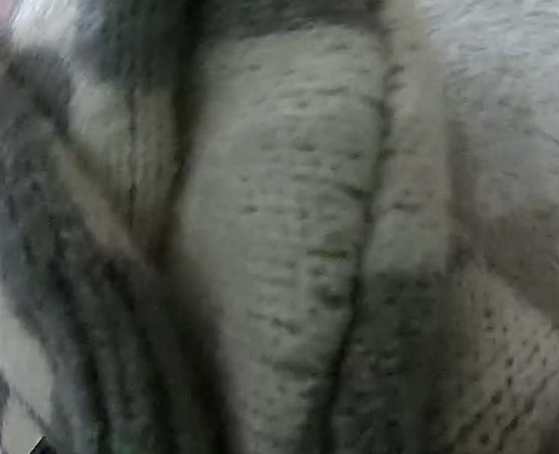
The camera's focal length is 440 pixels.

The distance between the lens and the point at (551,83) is 0.065 metres.
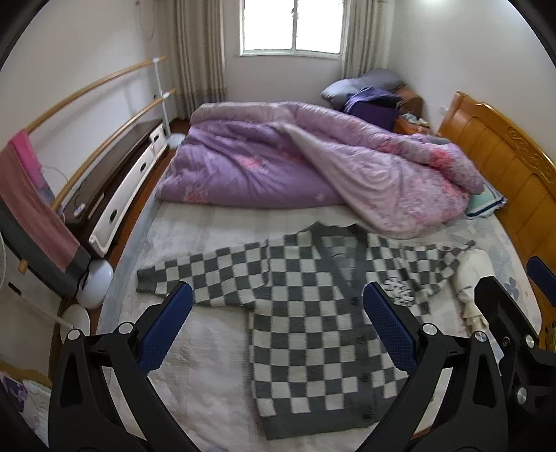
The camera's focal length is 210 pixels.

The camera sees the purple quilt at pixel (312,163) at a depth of 0.879 metres.
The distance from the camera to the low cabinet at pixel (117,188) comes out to 1.256 metres.
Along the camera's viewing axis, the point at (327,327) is 0.539 metres out.
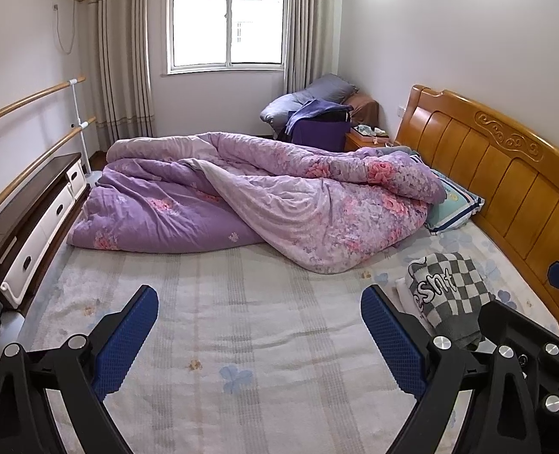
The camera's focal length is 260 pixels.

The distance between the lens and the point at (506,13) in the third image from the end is 0.068 metres.
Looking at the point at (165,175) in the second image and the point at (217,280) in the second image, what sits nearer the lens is the point at (217,280) in the second image.
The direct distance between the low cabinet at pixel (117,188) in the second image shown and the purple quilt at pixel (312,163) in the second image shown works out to 1.415 metres.
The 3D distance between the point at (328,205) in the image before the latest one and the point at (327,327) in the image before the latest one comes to 0.493 metres.
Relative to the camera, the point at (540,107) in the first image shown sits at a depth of 0.068 metres.
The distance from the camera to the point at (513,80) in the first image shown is 0.071 metres.
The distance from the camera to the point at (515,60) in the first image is 0.070 metres.
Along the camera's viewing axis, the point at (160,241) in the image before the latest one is 0.702 metres out.
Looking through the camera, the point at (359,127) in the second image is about 1.035 metres away.
